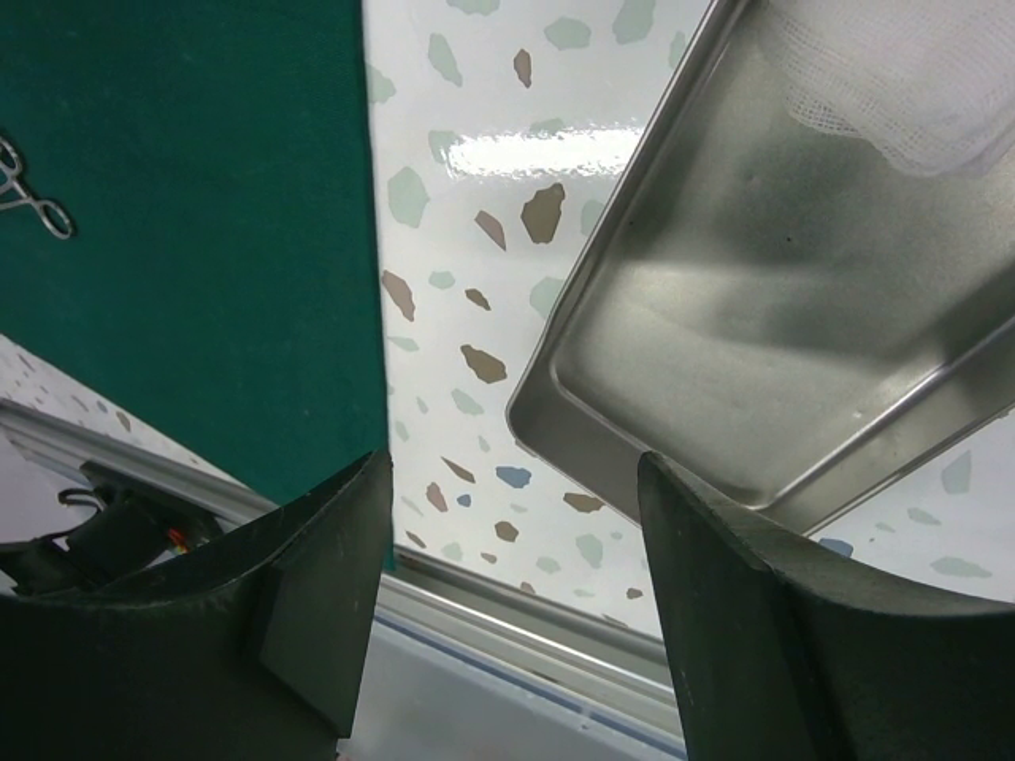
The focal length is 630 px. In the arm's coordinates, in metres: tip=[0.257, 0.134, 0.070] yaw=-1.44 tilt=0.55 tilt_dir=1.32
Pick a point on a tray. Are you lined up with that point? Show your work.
Tray: pixel (784, 313)
Where the gripper would land: (618, 336)
Error right in the image ≈ 0.044 m
Error up in the image ≈ 0.023 m
Image right, in the arm's axes = (cos(yaw), sin(yaw)) = (cos(-1.44), sin(-1.44)) = (0.130, -0.991)
Image up, in the arm's axes = (-sin(yaw), cos(yaw)) = (0.991, 0.130)
Move = error right × image right + error up × image up = 0.044 × (0.130, -0.991) + 0.023 × (0.991, 0.130) = (0.029, -0.041) m
New position = tip + move = (0.257, 0.134) + (0.029, -0.041) = (0.286, 0.093) m
Length of the move = √(0.029² + (-0.041)²) = 0.050 m
Lined up (within 0.02 m)? 0.050 ≥ 0.02, so no
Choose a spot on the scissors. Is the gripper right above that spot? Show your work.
Scissors: pixel (51, 213)
Where the gripper would land: (618, 336)
Error right in the image ≈ -0.317 m
Error up in the image ≈ -0.024 m, ignoring height (the point only appears above the landing spot because of the viewpoint)
Image right, in the arm's axes = (cos(yaw), sin(yaw)) = (cos(-1.44), sin(-1.44)) = (0.130, -0.991)
Image up, in the arm's axes = (-sin(yaw), cos(yaw)) = (0.991, 0.130)
Move = error right × image right + error up × image up = -0.317 × (0.130, -0.991) + (-0.024) × (0.991, 0.130) = (-0.065, 0.311) m
New position = tip + move = (0.257, 0.134) + (-0.065, 0.311) = (0.192, 0.445) m
Length of the move = √((-0.065)² + 0.311²) = 0.318 m
Lined up (within 0.02 m)? 0.318 ≥ 0.02, so no
